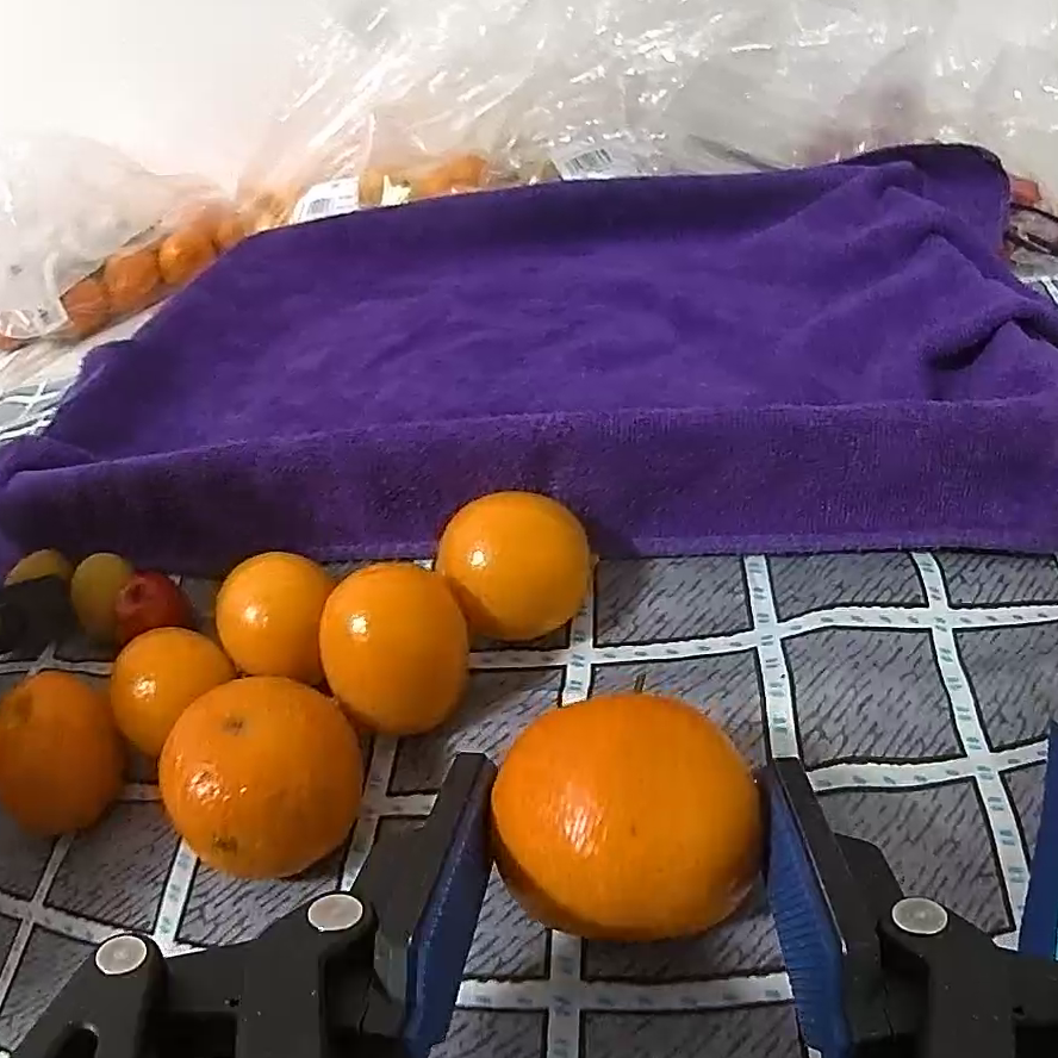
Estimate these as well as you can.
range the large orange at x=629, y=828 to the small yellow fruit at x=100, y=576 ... 0.17 meters
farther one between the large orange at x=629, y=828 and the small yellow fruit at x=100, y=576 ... the small yellow fruit
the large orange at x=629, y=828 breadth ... 0.04 meters
